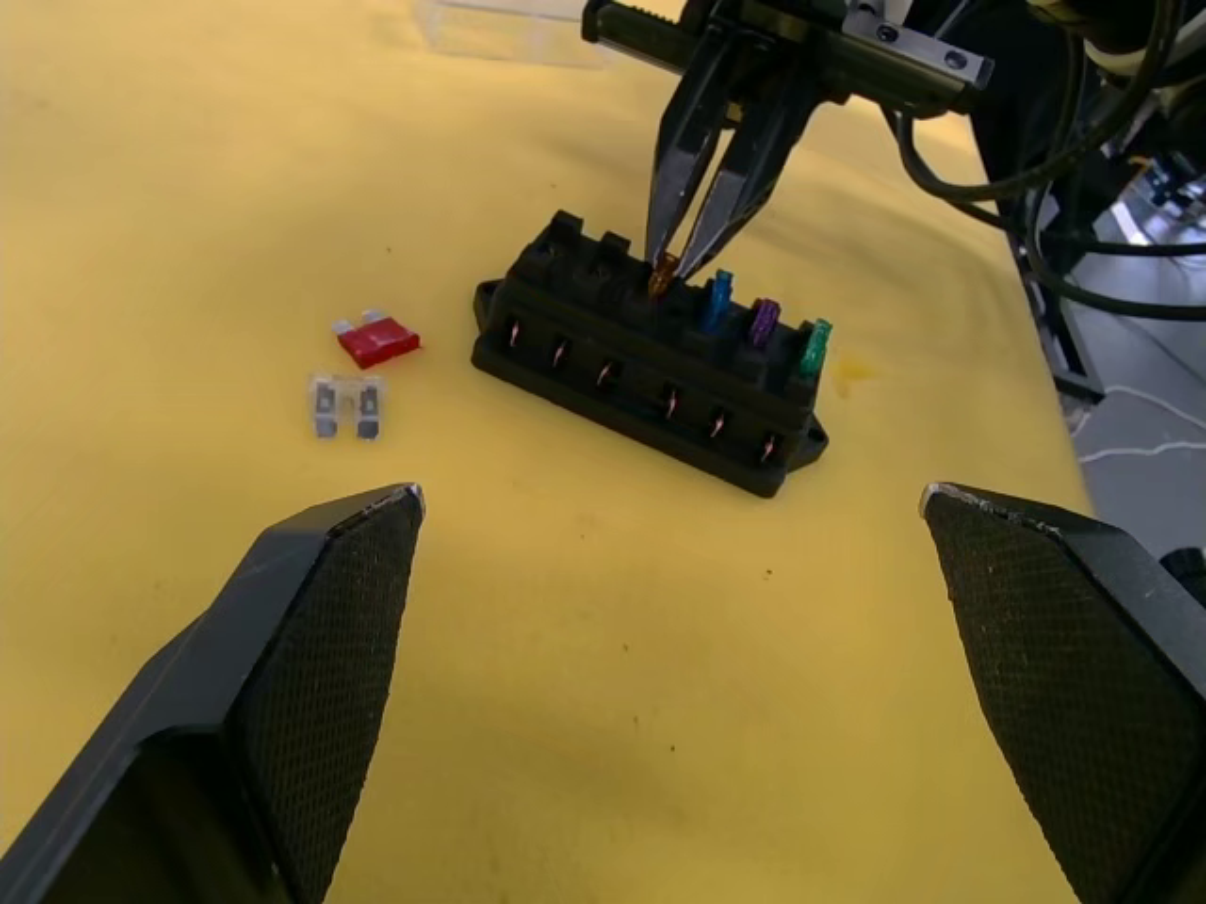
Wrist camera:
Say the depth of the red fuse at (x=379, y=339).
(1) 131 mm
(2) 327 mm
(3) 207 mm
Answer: (3)
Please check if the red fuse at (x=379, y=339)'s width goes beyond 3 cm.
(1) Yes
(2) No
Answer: (2)
